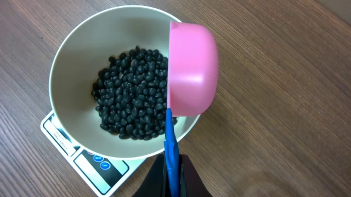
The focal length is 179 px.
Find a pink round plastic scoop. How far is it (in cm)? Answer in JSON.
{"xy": [189, 69], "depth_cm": 12.5}
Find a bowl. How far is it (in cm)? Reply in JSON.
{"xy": [66, 60], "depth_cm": 19.9}
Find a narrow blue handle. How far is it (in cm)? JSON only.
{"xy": [170, 148], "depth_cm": 7.9}
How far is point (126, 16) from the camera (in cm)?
20.7
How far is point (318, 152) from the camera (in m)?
0.26
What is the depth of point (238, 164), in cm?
26.2
